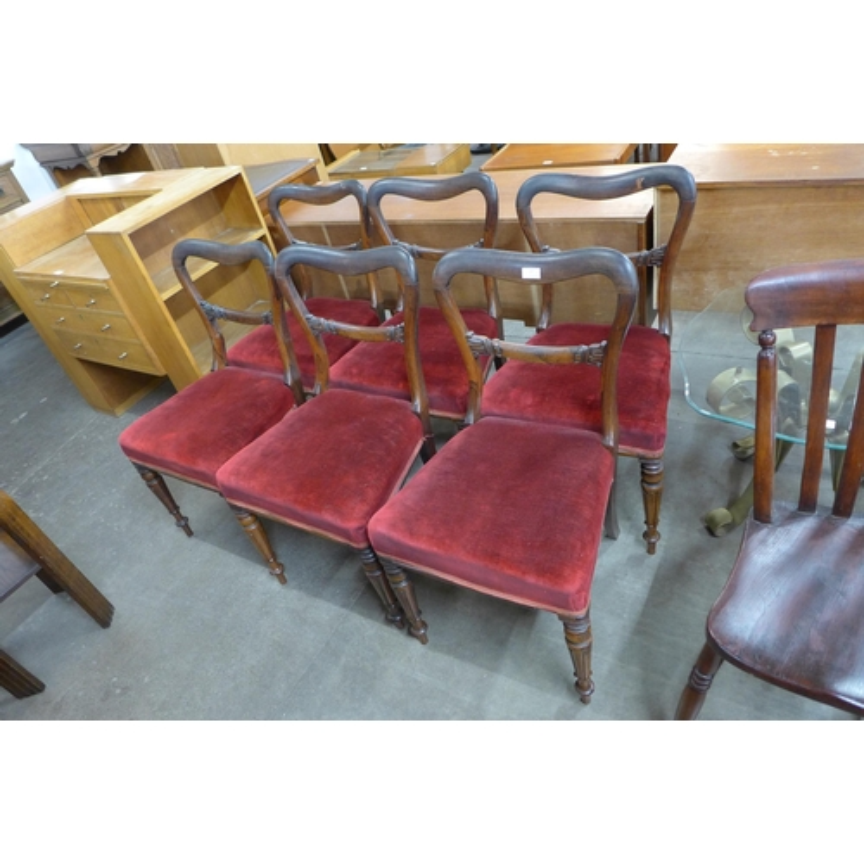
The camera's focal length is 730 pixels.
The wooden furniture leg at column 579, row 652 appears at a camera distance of 1.62 m.
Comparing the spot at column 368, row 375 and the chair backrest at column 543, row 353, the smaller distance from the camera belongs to the chair backrest at column 543, row 353.
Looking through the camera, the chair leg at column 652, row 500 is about 1.96 m away.
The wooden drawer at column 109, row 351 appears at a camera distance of 2.85 m.
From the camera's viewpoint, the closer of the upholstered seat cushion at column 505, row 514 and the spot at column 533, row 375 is the upholstered seat cushion at column 505, row 514.
